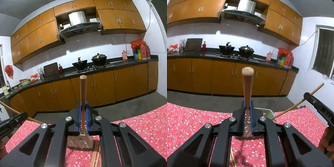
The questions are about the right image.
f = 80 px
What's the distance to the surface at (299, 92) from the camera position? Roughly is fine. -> 169 cm
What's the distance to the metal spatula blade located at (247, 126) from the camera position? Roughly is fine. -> 24 cm
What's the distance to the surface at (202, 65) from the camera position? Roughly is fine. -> 108 cm
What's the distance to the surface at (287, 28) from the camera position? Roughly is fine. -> 138 cm
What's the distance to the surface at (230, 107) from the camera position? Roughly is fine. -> 129 cm
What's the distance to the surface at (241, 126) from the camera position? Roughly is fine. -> 7 cm
